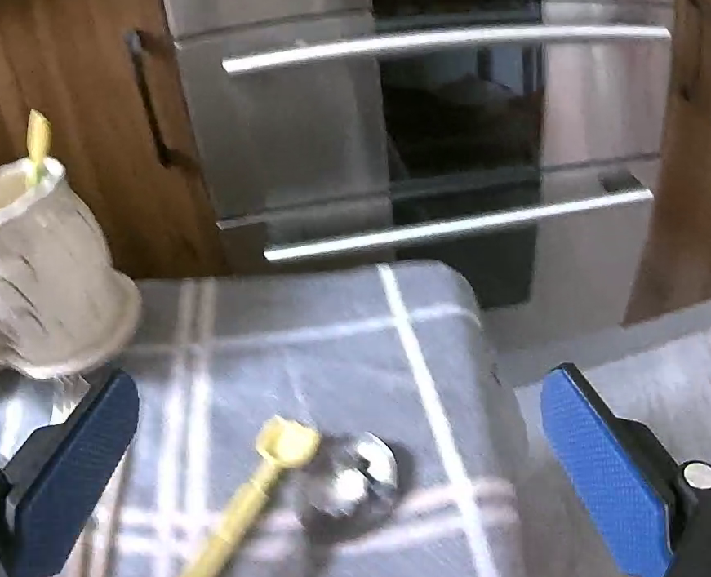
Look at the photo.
Need depth of point (190,418) from the camera.
The depth is 25.3 centimeters.
How much distance lies between point (50,487) and point (206,487), point to point?
That's roughly 16.3 centimeters.
Determine whether point (206,487) is located at a distance greater than 9 centimeters from the camera.
Yes.
am i right that point (392,312) is further from camera than point (39,443)
Yes.
